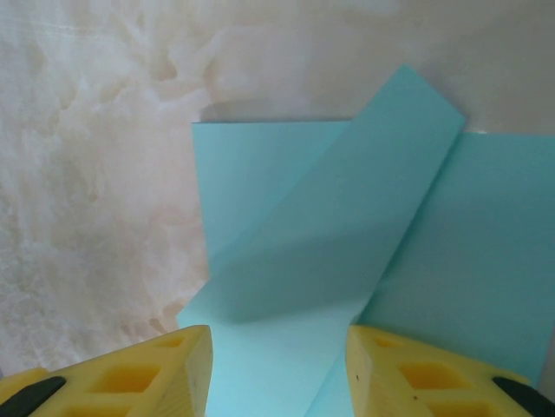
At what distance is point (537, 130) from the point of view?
6.1cm

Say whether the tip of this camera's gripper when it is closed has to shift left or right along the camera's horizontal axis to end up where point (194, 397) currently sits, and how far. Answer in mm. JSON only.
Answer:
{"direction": "left", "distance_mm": 20}

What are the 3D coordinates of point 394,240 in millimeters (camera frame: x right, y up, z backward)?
(28, -7, -81)

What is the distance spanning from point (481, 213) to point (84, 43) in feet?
0.50

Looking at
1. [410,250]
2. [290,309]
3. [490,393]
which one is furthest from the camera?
[290,309]

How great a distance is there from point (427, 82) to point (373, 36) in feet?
0.05

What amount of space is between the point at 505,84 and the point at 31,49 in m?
0.20

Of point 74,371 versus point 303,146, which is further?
point 303,146

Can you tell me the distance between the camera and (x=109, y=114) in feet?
0.45

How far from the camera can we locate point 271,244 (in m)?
0.10

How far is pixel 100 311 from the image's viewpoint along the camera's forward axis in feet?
0.65

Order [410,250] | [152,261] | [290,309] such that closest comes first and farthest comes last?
[410,250]
[290,309]
[152,261]

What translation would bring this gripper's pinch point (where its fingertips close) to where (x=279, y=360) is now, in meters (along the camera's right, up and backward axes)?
(0.000, -0.014, -0.019)

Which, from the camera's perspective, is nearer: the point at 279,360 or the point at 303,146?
the point at 303,146

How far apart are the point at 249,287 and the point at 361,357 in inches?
1.74

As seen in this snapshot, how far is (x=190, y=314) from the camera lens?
0.13m

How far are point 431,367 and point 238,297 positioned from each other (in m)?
0.06

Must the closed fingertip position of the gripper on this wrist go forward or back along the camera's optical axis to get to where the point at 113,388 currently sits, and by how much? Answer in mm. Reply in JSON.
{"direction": "back", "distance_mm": 23}

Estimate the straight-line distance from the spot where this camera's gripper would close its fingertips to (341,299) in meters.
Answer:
0.02

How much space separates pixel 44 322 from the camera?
275 millimetres

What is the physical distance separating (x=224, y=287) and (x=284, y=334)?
0.03 metres

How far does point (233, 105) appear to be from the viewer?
99 millimetres

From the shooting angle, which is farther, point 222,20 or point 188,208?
point 188,208

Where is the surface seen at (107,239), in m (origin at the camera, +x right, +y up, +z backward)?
(-0.084, -0.013, -0.167)

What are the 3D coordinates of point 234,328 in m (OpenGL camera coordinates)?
(-0.015, -0.041, -0.119)

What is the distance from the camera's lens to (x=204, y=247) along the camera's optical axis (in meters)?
0.12

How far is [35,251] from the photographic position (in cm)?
23.8
